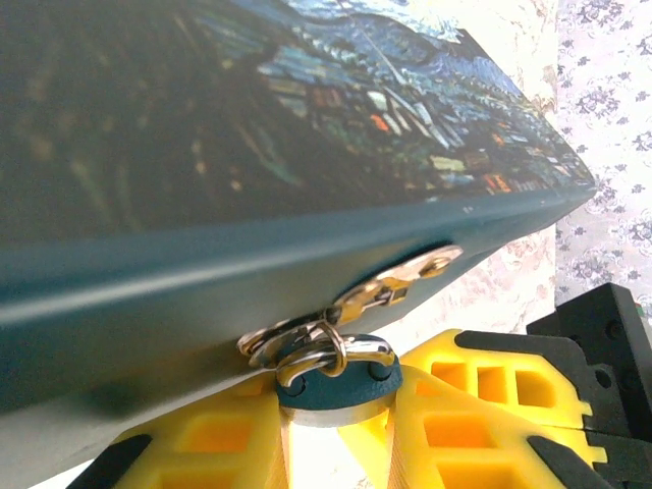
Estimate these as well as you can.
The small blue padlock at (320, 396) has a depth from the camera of 7.4 cm.
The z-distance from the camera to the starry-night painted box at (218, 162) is 4.7 cm.
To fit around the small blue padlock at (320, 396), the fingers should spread 2.5 cm.
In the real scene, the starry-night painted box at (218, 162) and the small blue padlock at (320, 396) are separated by 4.8 cm, point to point.
